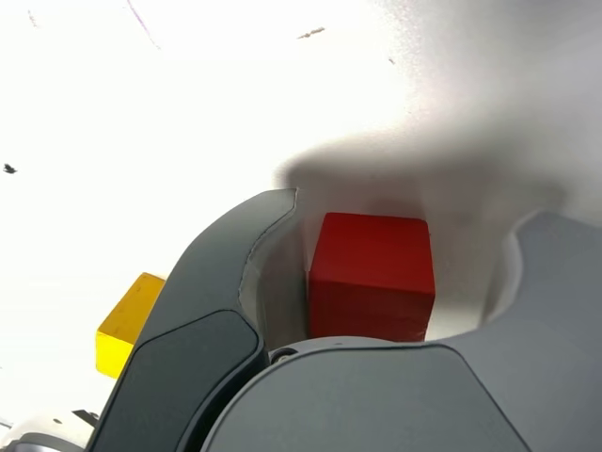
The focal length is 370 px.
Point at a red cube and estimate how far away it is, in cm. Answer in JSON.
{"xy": [371, 273], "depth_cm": 11.9}
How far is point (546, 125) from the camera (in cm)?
11.5
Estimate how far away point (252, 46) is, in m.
0.120
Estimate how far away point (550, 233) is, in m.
0.134
